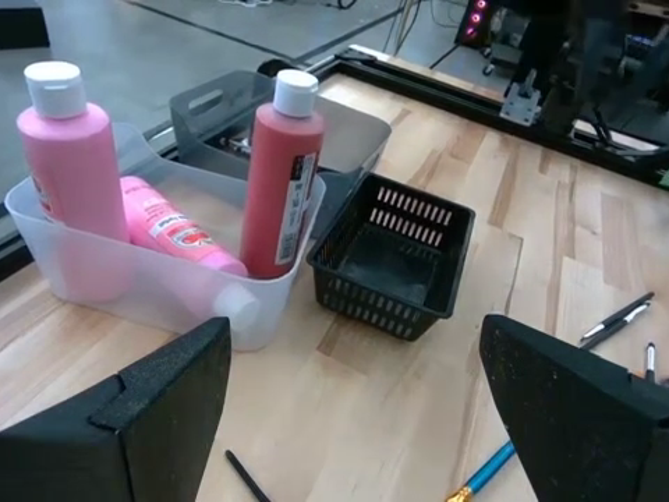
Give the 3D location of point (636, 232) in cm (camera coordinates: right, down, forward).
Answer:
(37.5, -2.3, 57.5)

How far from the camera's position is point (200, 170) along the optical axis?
15.54 inches

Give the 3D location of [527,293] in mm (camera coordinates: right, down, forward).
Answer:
(186, 41, 443)

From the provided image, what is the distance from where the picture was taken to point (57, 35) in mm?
2842

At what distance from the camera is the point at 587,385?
7.2cm

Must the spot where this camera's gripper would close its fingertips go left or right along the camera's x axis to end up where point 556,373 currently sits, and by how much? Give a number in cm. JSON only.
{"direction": "right", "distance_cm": 3.3}

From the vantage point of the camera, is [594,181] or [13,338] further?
[594,181]

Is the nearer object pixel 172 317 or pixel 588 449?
pixel 588 449

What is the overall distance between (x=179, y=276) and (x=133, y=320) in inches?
2.85

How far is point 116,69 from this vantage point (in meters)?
2.662

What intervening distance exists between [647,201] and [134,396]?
2.443 feet

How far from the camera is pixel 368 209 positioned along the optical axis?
0.459 m

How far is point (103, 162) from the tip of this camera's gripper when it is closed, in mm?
227

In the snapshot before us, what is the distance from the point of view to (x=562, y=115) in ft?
2.291

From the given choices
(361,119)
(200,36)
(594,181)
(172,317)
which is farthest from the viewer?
(200,36)

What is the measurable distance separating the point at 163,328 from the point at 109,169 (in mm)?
121

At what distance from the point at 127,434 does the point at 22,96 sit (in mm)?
2840

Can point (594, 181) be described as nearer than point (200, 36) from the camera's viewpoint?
Yes

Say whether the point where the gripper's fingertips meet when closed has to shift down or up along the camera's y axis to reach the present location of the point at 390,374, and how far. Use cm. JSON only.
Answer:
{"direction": "down", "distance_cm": 7.1}

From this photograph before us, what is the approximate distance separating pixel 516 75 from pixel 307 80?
0.641m

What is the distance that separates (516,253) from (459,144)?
239 mm

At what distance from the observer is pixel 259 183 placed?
0.322 meters

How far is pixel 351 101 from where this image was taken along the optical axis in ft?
2.355

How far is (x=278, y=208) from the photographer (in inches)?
12.96

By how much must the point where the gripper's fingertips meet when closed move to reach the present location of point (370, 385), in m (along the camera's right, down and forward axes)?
(0.020, 0.077, 0.215)

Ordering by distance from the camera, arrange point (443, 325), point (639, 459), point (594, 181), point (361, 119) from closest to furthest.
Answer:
point (639, 459) < point (443, 325) < point (361, 119) < point (594, 181)

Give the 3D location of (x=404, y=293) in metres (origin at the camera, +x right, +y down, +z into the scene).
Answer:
(0.062, 0.038, 0.407)
